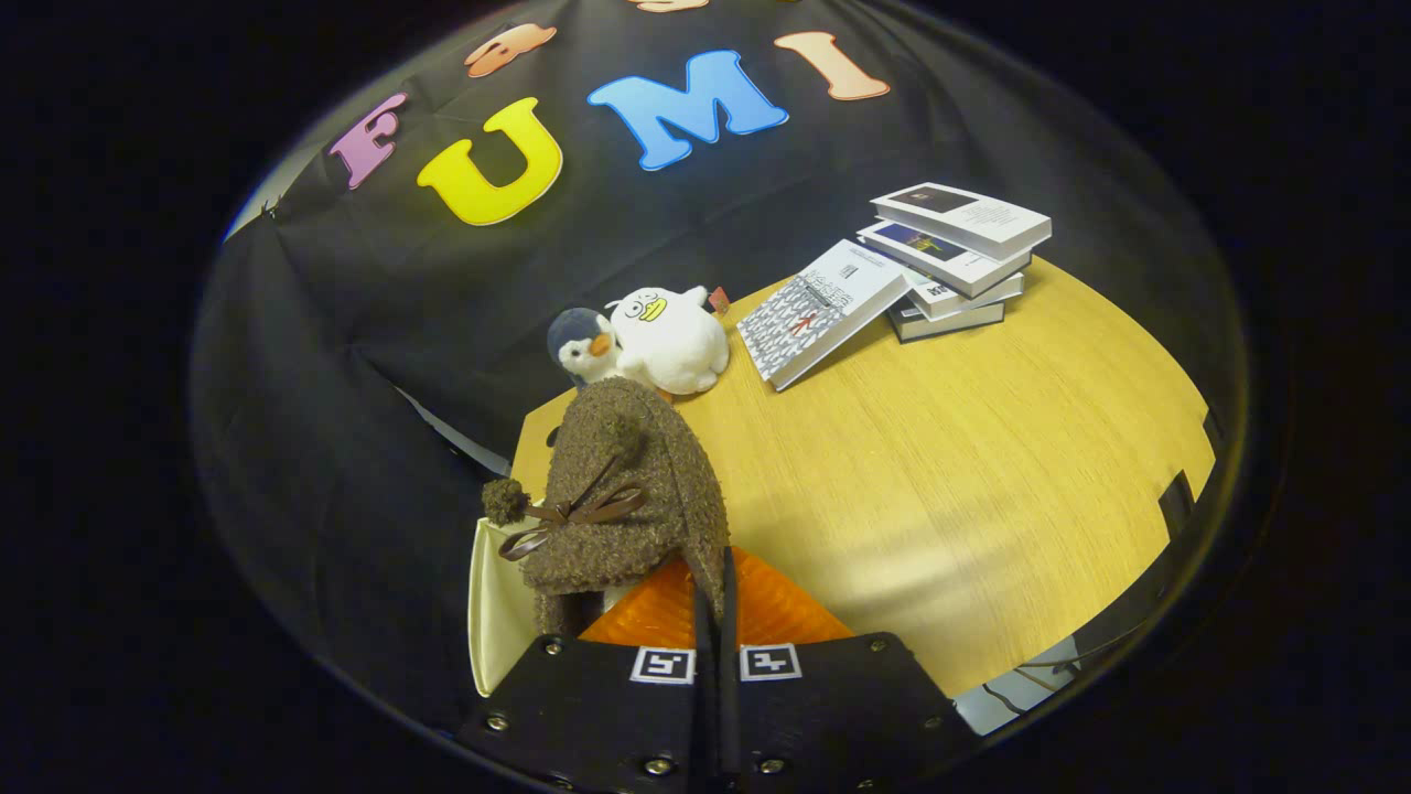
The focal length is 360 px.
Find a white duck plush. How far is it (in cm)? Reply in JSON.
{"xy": [668, 329], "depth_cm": 49.9}
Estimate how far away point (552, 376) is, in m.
0.857
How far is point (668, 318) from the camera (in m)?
0.502
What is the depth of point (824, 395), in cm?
45.3
